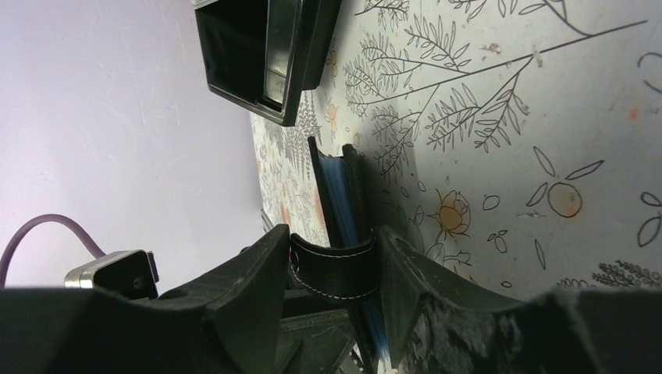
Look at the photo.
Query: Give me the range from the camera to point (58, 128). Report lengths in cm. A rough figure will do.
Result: 65 cm
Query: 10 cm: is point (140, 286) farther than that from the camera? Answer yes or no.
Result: yes
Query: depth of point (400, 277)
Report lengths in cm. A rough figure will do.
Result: 9 cm
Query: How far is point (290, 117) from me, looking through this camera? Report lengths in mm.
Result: 235 mm
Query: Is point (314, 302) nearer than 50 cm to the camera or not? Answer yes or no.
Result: yes
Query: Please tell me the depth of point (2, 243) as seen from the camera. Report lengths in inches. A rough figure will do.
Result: 26 in
